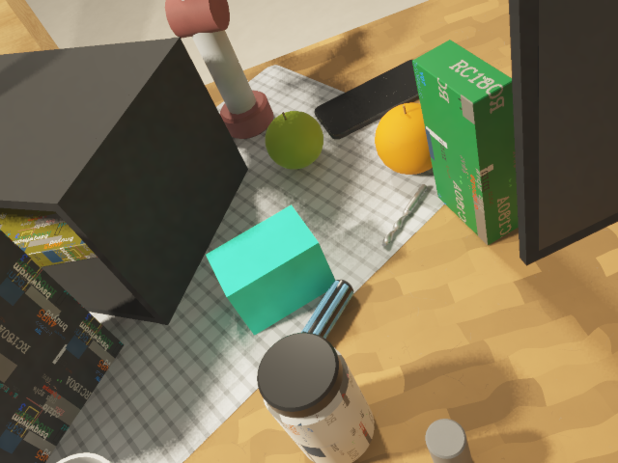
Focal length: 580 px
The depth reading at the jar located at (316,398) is 38.7 centimeters.
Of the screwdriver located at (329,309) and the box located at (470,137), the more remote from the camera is the screwdriver.
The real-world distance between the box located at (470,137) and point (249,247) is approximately 22.7 centimeters.
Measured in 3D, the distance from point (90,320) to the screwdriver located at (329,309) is 23.8 centimeters.
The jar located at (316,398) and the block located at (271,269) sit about 16.6 centimeters from each other.
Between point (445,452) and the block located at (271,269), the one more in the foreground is point (445,452).
